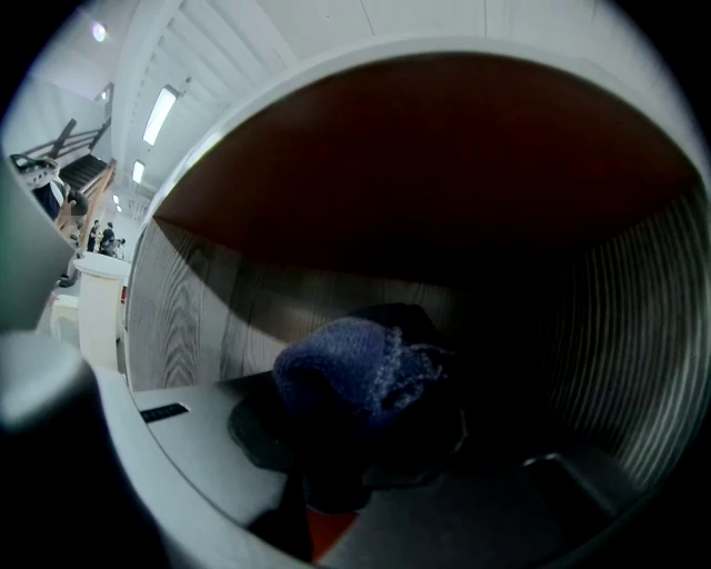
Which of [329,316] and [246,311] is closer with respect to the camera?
[329,316]

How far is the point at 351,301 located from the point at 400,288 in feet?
0.150

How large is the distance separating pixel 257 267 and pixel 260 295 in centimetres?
3.5

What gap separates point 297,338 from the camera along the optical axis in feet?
0.548

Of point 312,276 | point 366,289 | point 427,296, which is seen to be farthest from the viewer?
point 312,276

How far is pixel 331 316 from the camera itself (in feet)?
0.517

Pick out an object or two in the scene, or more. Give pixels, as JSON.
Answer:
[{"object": "bunched blue cloth", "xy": [356, 371]}]

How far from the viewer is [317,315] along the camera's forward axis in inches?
6.43

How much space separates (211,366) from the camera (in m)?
0.145

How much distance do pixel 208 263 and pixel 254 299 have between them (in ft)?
0.241

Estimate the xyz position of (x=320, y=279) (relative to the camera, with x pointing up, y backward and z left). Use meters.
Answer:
(0.000, -0.169, 0.034)

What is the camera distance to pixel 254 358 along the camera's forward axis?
0.182 meters

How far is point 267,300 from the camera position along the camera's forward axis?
0.620ft

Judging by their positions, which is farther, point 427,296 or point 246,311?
point 246,311

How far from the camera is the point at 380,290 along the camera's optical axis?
14.5 centimetres

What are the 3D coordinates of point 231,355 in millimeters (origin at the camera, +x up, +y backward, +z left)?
(-92, -170, 150)

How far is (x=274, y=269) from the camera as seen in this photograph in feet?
0.632

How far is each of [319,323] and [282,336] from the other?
51 millimetres
